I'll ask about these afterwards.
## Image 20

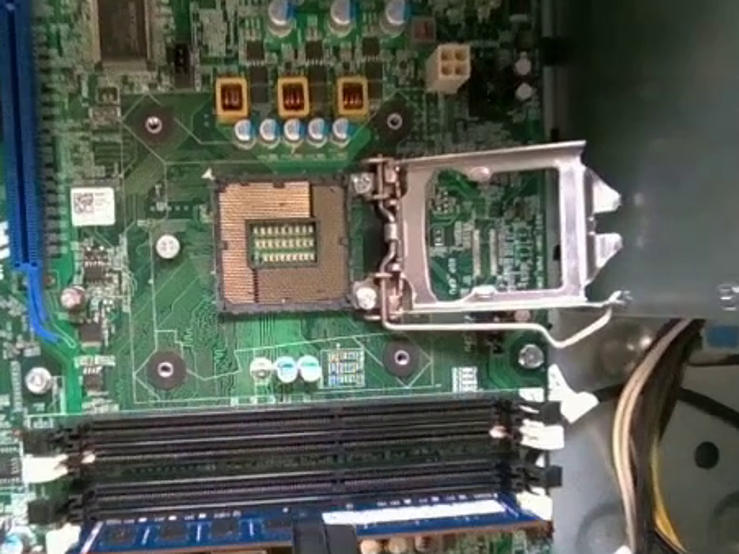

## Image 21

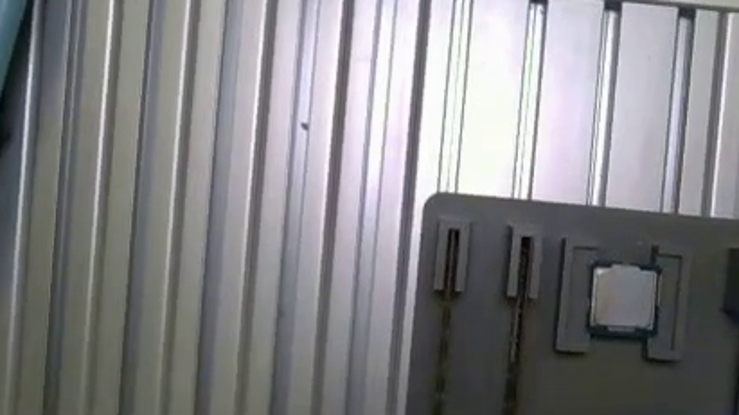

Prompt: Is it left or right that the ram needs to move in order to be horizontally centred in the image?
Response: left

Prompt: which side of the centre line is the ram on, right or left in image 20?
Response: left

